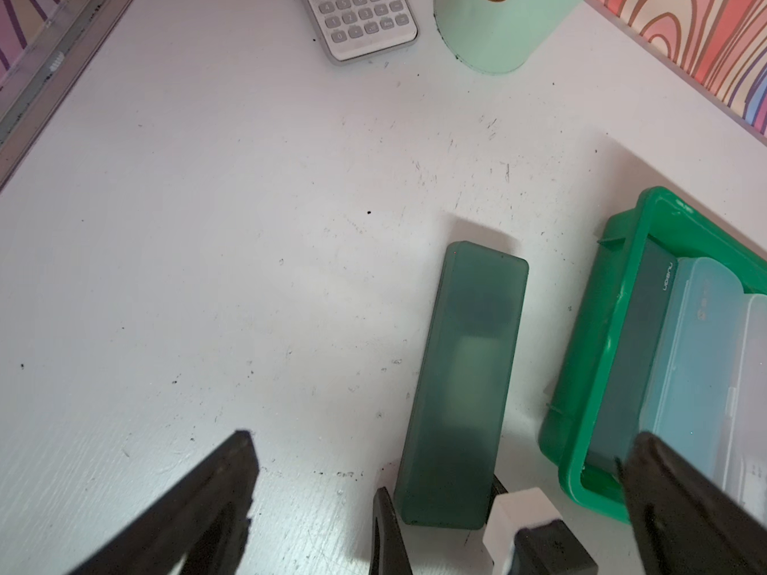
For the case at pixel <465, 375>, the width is 7 centimeters.
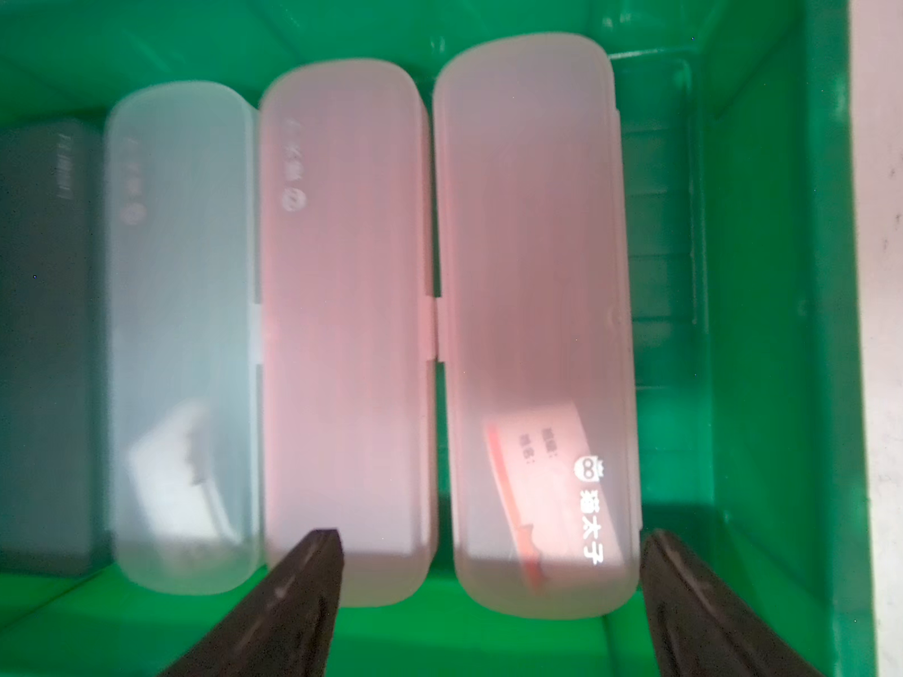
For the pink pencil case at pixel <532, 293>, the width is 7 centimeters.
